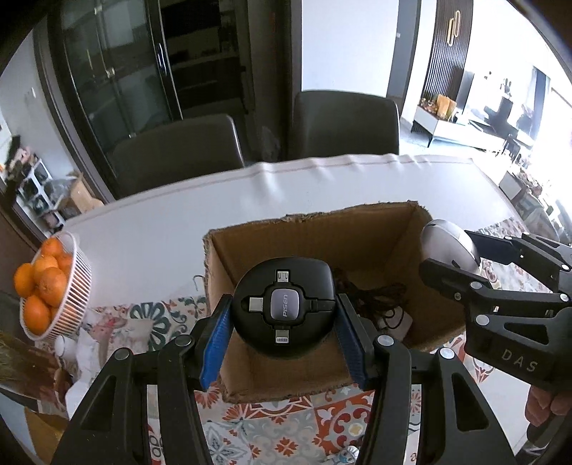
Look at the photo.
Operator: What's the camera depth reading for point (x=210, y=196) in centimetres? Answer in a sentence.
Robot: I'd estimate 44 cm.
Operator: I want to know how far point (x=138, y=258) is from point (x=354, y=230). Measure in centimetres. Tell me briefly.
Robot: Looks like 38 cm.
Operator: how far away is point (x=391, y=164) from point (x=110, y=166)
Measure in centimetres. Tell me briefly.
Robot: About 173 cm apart.
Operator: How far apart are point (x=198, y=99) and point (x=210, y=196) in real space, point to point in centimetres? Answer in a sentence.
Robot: I get 290 cm.
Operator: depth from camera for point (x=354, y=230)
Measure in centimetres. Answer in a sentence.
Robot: It's about 23 cm away.
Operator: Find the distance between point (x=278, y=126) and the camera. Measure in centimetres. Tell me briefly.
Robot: About 144 cm.
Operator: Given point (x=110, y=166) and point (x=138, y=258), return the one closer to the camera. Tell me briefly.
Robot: Point (x=138, y=258), by the look of it.
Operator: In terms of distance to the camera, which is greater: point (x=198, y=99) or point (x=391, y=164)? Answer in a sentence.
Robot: Point (x=198, y=99) is farther.
